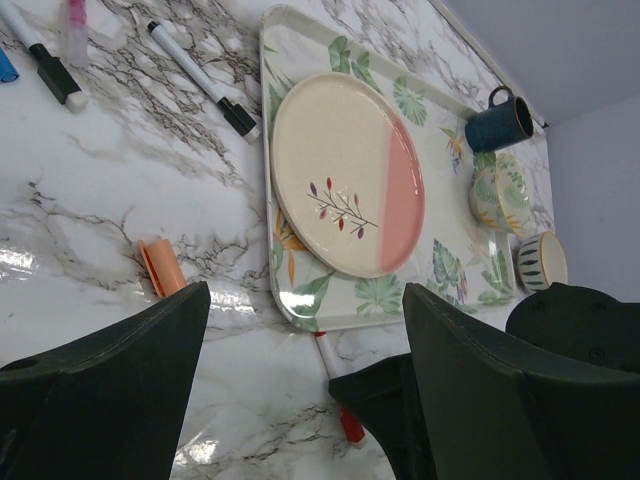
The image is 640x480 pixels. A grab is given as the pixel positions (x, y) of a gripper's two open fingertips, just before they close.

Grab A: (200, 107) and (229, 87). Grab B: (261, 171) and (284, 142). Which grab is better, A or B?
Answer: A

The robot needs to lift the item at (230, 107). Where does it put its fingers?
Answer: [[193, 95], [216, 76]]

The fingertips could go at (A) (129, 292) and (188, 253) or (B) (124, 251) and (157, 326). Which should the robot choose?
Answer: A

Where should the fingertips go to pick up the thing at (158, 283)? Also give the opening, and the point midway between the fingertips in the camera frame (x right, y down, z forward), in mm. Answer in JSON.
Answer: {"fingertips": [[126, 274], [184, 254]], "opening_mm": 40, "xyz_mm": [-112, 13, 262]}

